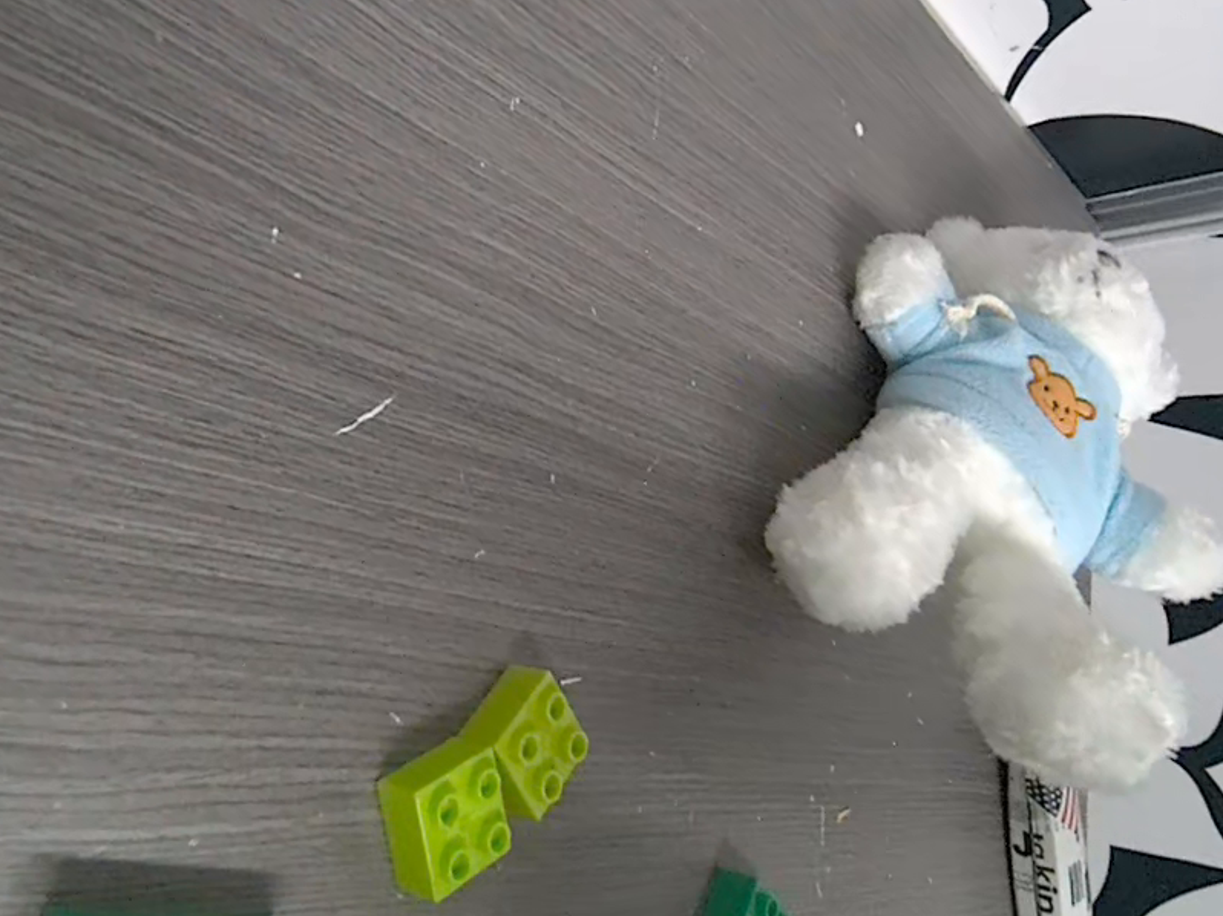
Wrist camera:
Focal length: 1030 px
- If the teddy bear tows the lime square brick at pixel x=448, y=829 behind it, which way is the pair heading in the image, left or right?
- Right.
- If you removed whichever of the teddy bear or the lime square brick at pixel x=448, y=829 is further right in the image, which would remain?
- The lime square brick.
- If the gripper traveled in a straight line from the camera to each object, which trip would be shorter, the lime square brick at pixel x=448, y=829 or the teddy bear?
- The lime square brick.
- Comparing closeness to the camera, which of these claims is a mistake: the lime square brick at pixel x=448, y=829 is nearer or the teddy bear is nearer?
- The teddy bear is nearer.
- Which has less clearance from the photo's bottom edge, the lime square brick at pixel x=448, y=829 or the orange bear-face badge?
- The lime square brick.
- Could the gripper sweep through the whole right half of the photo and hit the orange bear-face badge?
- Yes.
